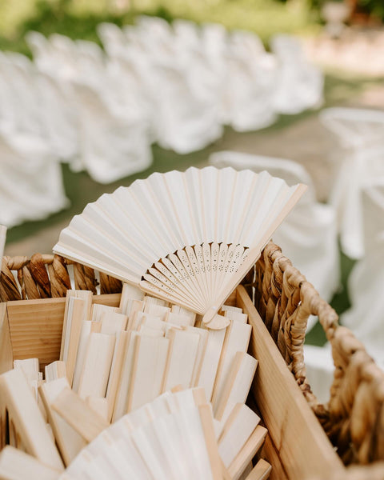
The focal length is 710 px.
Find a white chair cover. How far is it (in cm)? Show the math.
Pixel: (300, 223)
Endpoints: (252, 154), (338, 284)
Span in pixels = √((338 − 252)² + (284 − 154)²) = 156 px
True span ≈ 72.3 cm
Distance from the camera = focal length × true span / span in pixels = 710 × 72.3 / 156 = 329.1 cm
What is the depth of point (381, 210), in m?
2.901
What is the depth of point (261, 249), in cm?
171.3
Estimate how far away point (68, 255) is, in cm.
175.1
